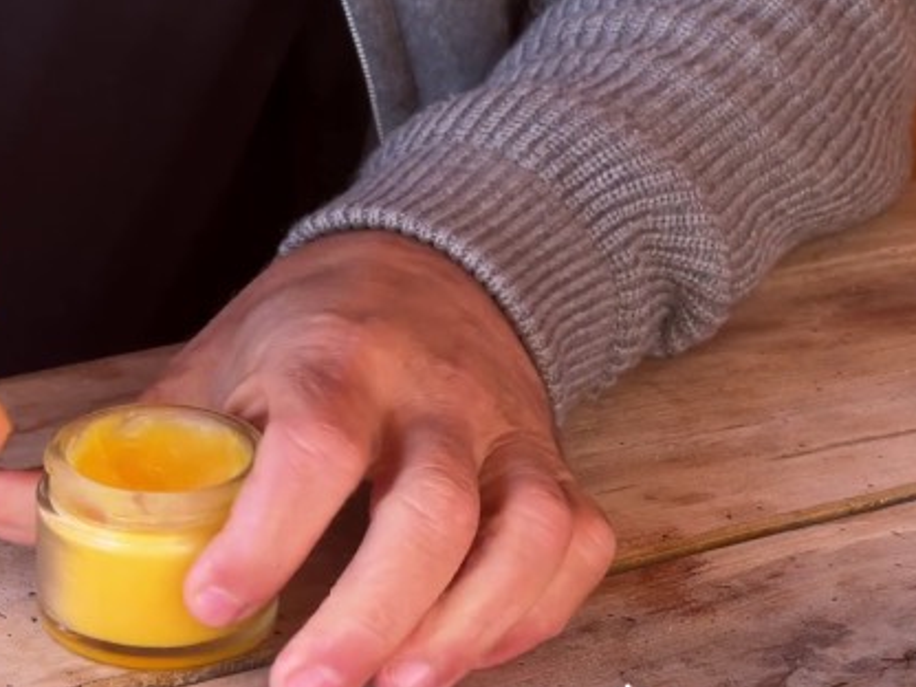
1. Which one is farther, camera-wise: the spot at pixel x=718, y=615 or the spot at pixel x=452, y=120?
The spot at pixel x=452, y=120.
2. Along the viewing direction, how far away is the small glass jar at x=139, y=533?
Approximately 0.621 m.
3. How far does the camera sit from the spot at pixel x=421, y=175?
Approximately 0.754 m.
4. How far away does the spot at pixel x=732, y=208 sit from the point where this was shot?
Approximately 0.786 m.
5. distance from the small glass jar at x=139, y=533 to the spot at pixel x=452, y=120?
Approximately 0.205 m.
